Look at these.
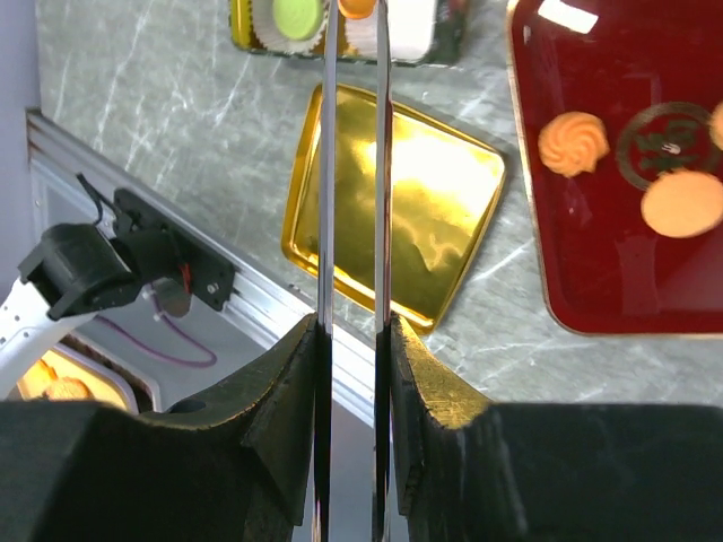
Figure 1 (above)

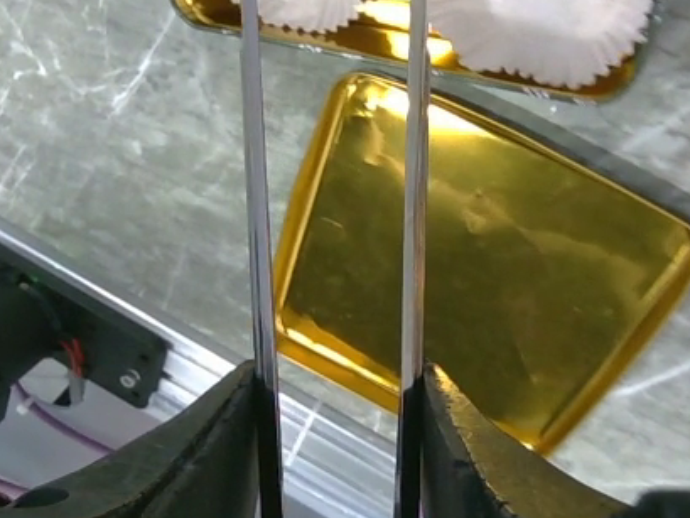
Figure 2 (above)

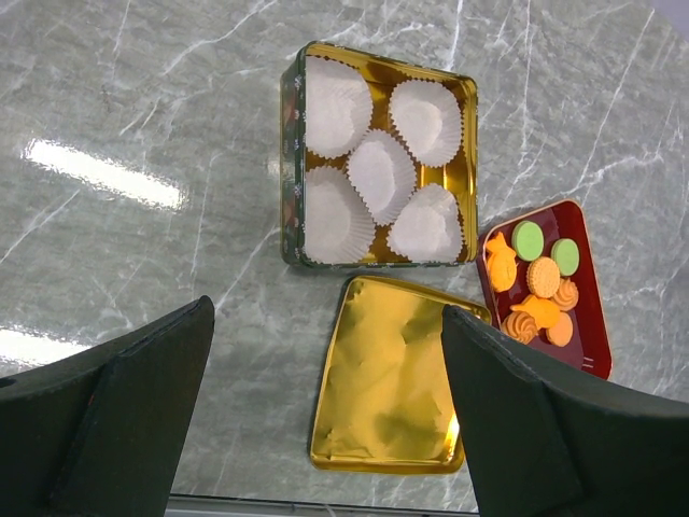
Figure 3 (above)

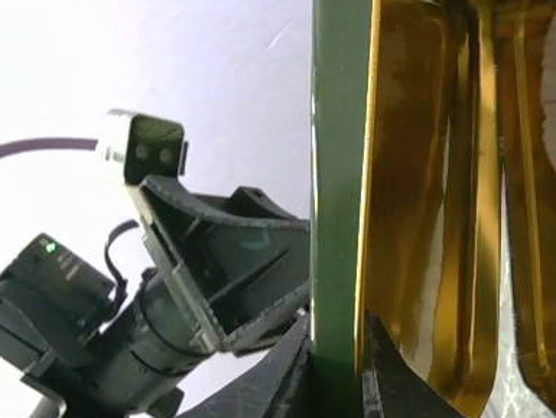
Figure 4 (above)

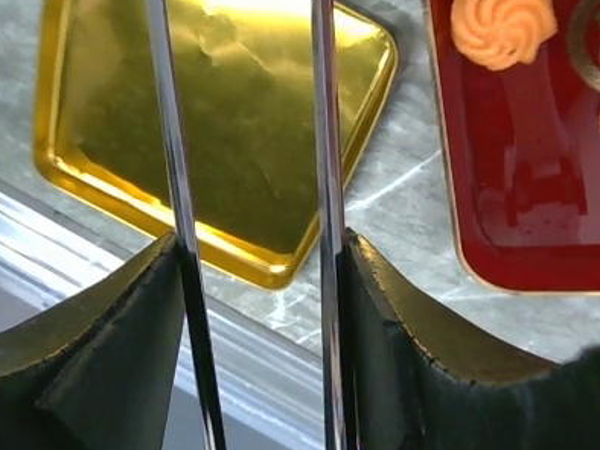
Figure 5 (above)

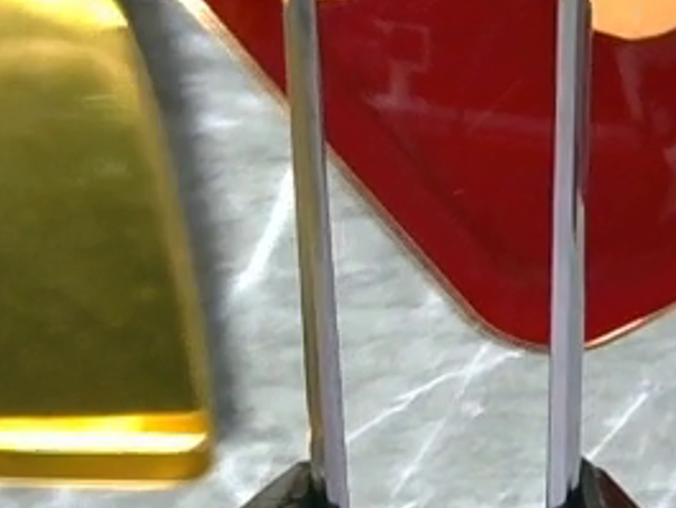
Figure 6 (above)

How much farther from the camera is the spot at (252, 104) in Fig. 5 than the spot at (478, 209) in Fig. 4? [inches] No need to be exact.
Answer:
3 inches
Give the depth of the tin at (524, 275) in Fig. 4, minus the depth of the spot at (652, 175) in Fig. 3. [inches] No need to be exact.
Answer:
-14 inches
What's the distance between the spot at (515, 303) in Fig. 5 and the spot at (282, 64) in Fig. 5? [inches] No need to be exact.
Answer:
7 inches
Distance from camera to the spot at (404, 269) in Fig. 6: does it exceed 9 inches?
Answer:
yes
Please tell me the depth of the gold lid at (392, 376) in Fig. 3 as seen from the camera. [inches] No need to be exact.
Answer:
16 inches
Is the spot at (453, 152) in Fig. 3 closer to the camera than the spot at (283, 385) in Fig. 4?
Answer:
no
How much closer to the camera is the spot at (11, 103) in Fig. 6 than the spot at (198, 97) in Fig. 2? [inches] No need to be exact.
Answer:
2 inches
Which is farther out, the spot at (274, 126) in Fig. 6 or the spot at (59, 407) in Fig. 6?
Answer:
the spot at (59, 407) in Fig. 6
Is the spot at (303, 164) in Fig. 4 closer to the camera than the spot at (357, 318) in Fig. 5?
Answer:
no
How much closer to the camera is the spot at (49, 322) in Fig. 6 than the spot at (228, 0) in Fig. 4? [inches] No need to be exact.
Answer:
10 inches
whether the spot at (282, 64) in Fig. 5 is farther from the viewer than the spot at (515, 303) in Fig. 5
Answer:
no
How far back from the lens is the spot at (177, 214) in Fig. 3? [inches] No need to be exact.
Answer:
13 inches
